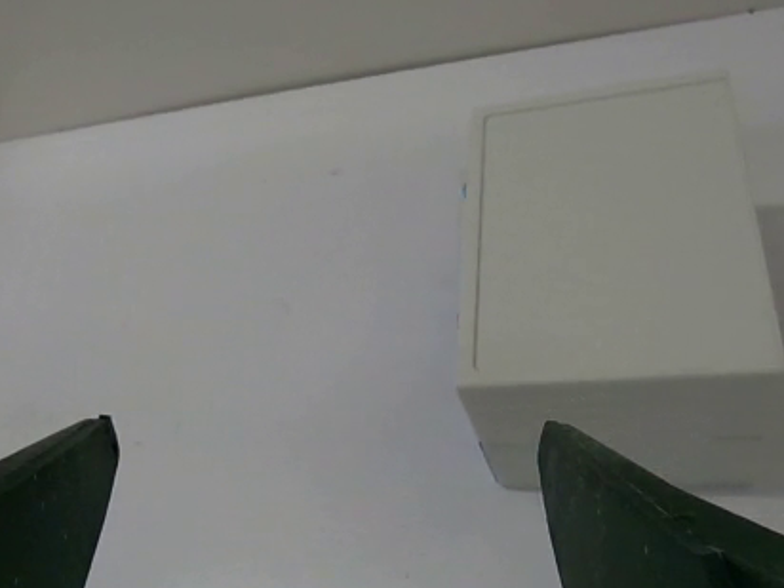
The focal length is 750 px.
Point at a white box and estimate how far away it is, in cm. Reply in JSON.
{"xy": [621, 320], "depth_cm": 41.7}
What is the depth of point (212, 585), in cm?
58.8
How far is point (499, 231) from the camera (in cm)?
47.9
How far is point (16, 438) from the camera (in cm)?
73.7
